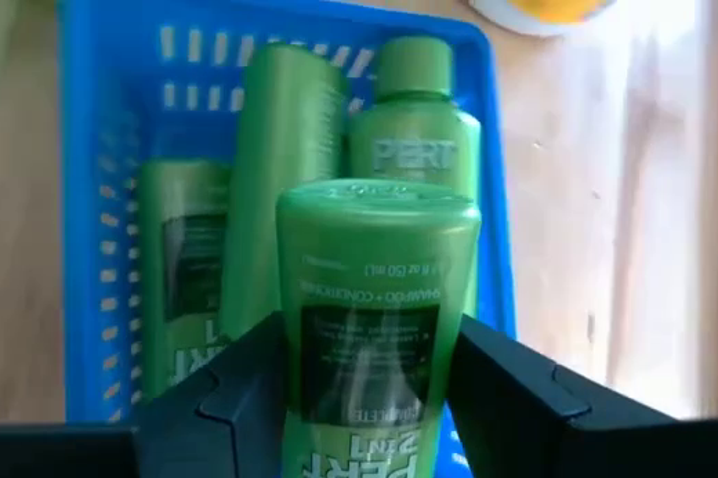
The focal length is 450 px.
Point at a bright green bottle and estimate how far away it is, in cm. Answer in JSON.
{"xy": [379, 235], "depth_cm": 7.3}
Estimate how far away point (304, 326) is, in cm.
8.2
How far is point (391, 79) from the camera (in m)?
0.125
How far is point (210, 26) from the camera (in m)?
0.113
